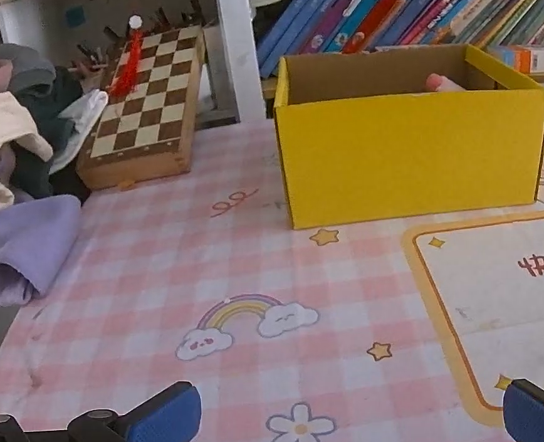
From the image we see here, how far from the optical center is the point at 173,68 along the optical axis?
63.6 centimetres

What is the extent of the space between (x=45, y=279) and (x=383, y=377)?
319mm

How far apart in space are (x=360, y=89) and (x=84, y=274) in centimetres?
38.1

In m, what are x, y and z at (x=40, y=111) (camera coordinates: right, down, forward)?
(-0.319, -0.153, 0.572)

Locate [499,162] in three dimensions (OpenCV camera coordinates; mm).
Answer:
(200, -57, 380)

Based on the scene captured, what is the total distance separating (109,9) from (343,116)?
756 millimetres

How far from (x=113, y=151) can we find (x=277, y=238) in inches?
10.74

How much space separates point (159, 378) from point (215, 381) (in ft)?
0.138

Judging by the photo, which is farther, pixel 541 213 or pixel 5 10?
pixel 5 10

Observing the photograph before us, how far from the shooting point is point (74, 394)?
0.989 feet

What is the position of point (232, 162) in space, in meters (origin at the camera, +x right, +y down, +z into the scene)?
(-0.051, -0.074, 0.586)

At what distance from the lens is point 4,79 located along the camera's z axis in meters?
0.558

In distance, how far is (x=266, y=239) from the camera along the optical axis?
423mm

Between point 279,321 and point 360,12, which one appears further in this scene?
point 360,12

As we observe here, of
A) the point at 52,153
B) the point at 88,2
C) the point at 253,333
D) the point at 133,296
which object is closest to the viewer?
the point at 253,333

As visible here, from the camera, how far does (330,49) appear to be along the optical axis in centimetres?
73.0

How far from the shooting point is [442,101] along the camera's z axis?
35.4 centimetres

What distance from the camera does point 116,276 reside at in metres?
0.414

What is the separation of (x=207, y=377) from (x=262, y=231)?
0.171 metres

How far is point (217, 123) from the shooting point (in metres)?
0.791

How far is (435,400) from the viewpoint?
24.6cm

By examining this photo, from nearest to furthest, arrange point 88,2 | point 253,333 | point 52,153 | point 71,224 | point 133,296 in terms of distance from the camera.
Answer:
point 253,333
point 133,296
point 71,224
point 52,153
point 88,2

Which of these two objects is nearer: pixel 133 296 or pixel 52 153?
pixel 133 296
